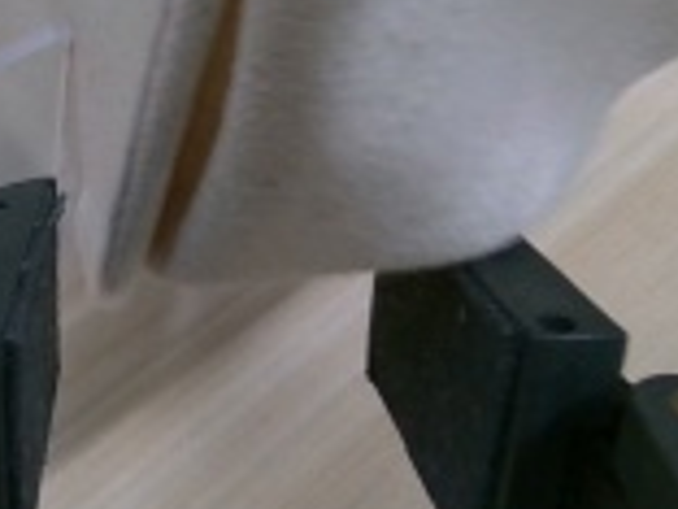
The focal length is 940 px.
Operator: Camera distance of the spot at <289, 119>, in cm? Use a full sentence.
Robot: The spot at <289, 119> appears at a camera distance of 8.9 cm.
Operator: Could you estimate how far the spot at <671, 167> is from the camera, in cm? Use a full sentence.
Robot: The distance between the camera and the spot at <671, 167> comes out to 24.7 cm.
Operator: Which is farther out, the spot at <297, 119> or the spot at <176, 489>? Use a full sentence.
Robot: Of the spot at <297, 119> and the spot at <176, 489>, the one with the larger depth is the spot at <176, 489>.
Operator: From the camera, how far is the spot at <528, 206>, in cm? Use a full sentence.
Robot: Judging by eye, the spot at <528, 206> is 9.4 cm from the camera.
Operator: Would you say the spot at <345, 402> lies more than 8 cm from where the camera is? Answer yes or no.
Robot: yes
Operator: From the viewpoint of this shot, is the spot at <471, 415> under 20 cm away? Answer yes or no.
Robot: yes
